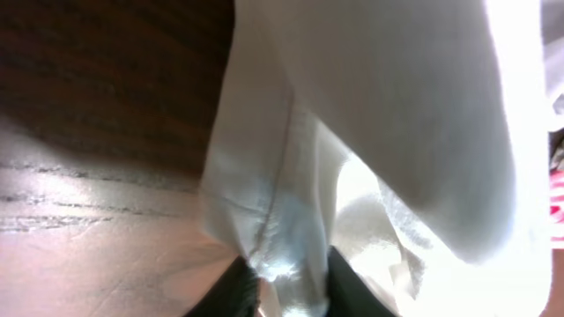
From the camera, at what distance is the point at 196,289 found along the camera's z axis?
0.13 metres

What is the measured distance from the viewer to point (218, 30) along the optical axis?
7.0 cm

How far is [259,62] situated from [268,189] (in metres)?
0.04

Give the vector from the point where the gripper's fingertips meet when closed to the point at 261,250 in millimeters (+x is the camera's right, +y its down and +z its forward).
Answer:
(-6, -8, -14)

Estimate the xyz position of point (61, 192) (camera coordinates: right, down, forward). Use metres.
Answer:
(-0.058, 0.009, 0.073)

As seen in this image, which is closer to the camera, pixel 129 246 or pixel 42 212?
pixel 42 212

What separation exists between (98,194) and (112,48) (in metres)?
0.04

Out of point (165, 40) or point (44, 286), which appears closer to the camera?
point (165, 40)

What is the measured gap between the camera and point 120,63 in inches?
2.51

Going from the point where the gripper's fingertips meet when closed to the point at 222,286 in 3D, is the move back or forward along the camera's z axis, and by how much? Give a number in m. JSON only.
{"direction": "back", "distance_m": 0.029}

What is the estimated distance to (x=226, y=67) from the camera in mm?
77

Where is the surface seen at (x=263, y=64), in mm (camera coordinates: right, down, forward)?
(-6, -25, 76)

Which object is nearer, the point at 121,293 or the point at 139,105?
the point at 139,105

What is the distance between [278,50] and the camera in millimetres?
74

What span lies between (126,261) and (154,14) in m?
0.08

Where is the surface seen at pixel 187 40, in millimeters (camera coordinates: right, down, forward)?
(-23, -28, 68)

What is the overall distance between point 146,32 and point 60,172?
0.04m

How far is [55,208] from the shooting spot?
0.07 meters

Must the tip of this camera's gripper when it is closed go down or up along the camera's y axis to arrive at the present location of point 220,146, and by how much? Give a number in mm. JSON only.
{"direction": "up", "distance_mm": 37}

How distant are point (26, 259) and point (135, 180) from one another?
0.04 meters

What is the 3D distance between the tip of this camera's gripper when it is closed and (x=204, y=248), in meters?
0.04

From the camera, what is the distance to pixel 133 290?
109 millimetres

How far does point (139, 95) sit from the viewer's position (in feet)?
0.23

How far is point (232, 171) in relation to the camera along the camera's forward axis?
0.09 meters
